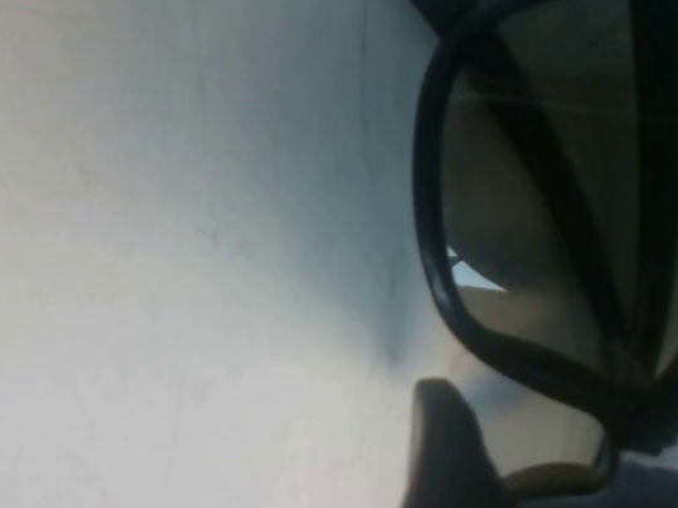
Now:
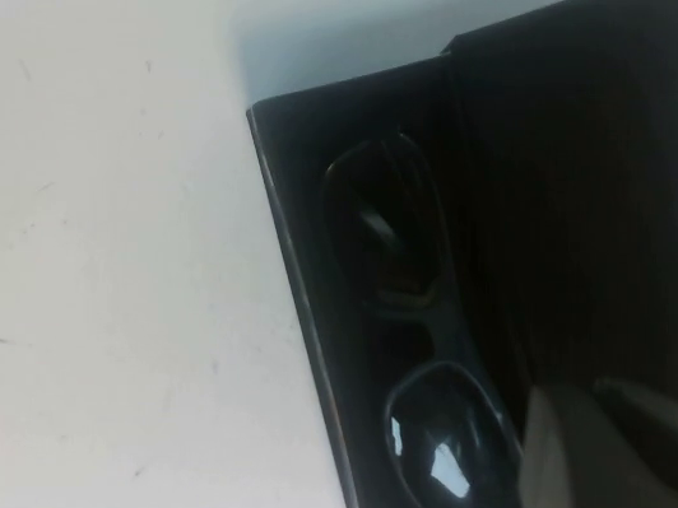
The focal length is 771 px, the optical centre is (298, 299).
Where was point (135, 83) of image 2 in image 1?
out of view
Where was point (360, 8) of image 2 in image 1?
out of view
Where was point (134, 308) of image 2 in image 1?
out of view
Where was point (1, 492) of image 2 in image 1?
out of view
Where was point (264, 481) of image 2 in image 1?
out of view
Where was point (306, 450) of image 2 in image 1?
out of view
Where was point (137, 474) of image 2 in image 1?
out of view
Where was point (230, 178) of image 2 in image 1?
out of view
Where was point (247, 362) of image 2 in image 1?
out of view
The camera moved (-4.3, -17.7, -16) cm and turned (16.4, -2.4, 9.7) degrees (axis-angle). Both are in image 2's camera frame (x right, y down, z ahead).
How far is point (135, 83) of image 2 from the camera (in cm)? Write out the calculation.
In image 1: out of view, so can't triangulate
Depth by eye ≈ 27.5 cm
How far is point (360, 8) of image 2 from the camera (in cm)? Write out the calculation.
In image 1: out of view, so can't triangulate
Depth by eye ≈ 27.4 cm
